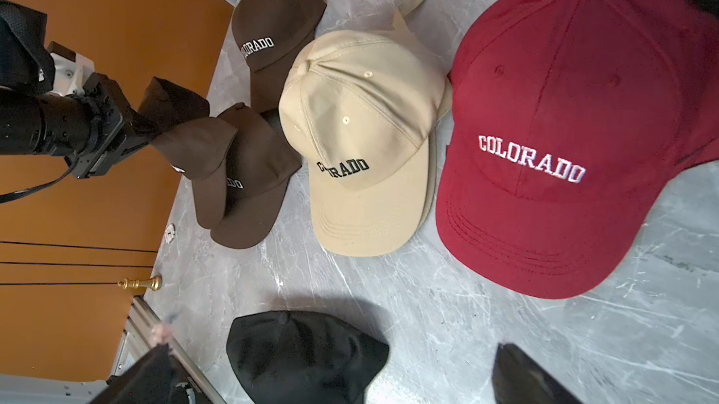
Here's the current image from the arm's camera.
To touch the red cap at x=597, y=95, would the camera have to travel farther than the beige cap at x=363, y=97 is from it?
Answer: no
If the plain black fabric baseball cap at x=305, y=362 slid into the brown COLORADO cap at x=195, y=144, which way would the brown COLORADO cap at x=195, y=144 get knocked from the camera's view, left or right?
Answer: left
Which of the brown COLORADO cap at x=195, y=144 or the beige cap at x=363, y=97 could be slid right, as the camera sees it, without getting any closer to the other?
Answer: the beige cap
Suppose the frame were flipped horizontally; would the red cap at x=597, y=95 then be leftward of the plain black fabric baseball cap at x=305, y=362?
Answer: yes
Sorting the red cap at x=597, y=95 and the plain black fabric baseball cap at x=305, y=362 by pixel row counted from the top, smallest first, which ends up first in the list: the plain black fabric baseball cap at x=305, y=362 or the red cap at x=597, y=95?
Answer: the red cap
